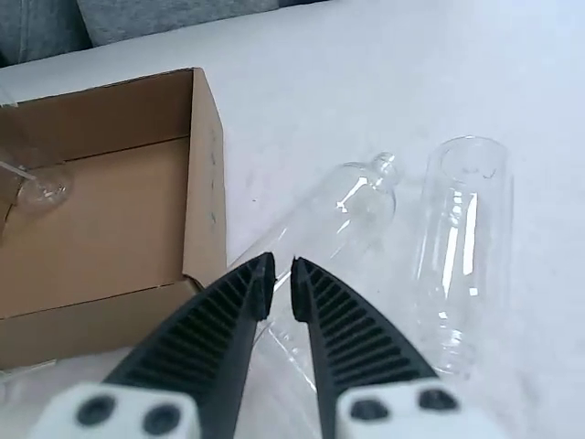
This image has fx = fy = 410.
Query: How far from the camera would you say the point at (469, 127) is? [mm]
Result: 290 mm
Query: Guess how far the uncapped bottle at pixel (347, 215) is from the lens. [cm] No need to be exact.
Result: 25 cm
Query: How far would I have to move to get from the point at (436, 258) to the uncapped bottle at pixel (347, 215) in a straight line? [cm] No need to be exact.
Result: 6 cm
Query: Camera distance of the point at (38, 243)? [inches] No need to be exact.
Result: 10 in
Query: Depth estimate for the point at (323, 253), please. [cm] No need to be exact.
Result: 24 cm
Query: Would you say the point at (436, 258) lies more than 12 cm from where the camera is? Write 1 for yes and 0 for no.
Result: 1
